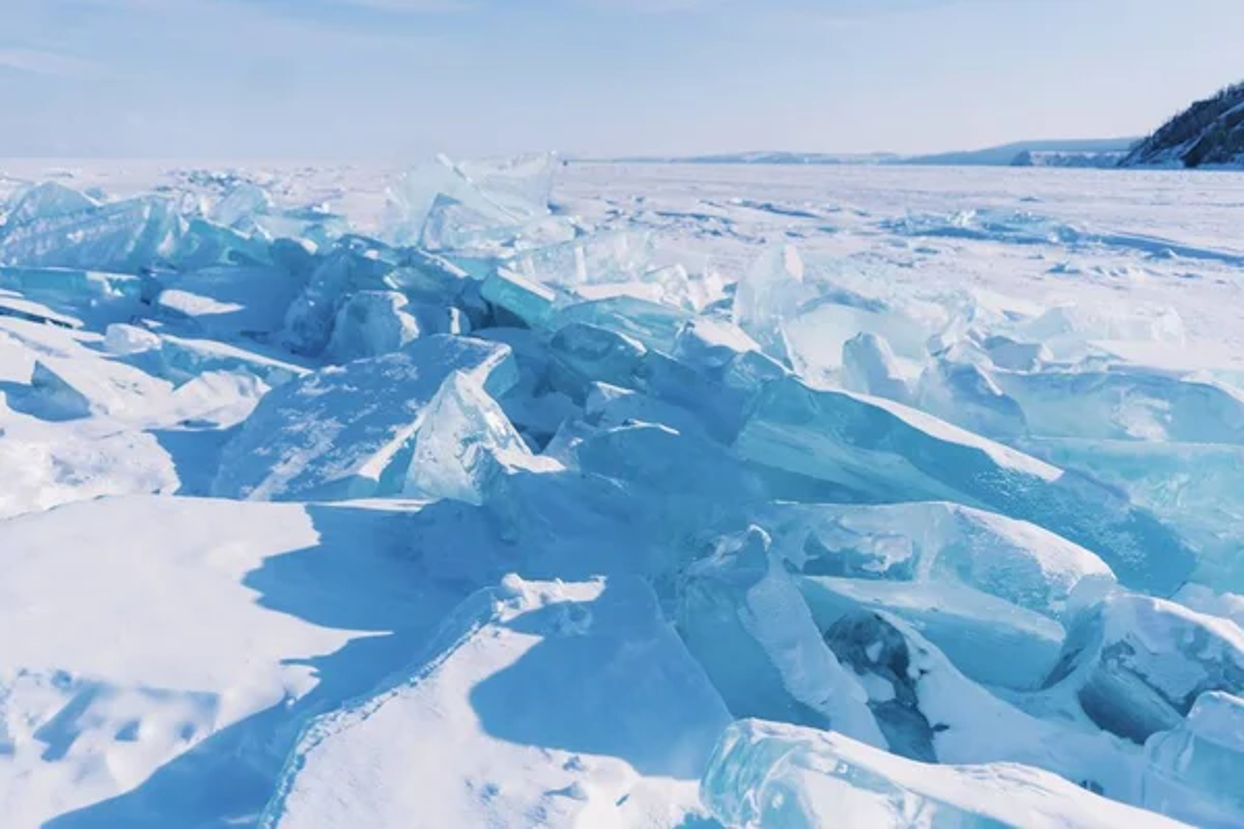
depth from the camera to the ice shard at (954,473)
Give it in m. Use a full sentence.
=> The depth at the ice shard at (954,473) is 3.8 metres.
